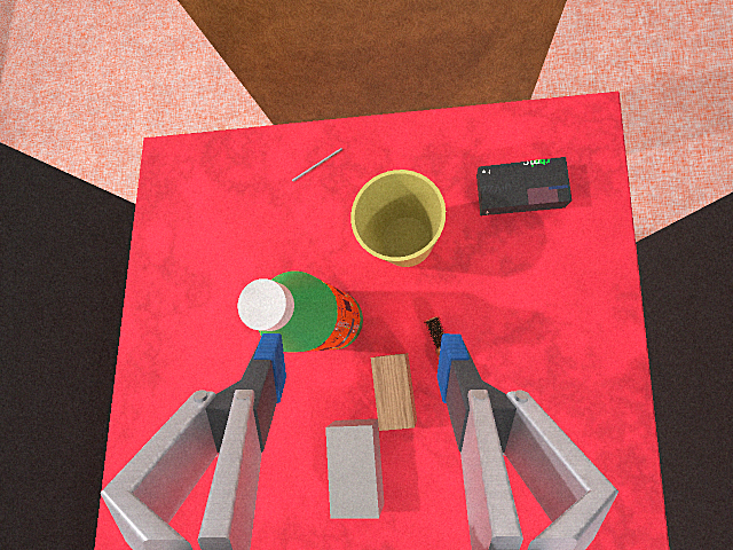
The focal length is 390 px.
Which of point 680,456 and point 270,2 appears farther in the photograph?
point 680,456

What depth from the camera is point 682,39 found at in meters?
1.14

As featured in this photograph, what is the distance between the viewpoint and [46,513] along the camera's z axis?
545 millimetres

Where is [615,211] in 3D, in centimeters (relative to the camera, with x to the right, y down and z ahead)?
(22.3, -5.7, 34.7)

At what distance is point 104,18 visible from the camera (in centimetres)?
159.0

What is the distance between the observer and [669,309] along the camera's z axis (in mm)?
807

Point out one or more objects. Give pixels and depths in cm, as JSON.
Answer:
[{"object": "box", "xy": [523, 186], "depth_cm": 34.5}, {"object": "block", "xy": [394, 392], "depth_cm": 32.4}, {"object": "bottle", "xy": [301, 312], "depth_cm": 24.4}, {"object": "cup", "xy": [399, 217], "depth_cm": 37.6}]

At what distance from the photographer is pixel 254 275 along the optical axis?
0.40 m

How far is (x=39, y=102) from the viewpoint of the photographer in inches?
62.13

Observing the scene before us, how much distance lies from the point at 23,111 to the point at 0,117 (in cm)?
11.4

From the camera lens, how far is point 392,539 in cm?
33.5

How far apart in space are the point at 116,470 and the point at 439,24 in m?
0.70

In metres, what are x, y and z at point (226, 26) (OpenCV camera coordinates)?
(-0.213, -0.377, 0.588)

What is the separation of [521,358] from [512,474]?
9.7 centimetres

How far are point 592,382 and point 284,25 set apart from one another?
2.032ft

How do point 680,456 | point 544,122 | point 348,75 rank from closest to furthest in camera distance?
point 544,122
point 348,75
point 680,456

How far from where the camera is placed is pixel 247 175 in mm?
424

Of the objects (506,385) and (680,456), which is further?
(680,456)
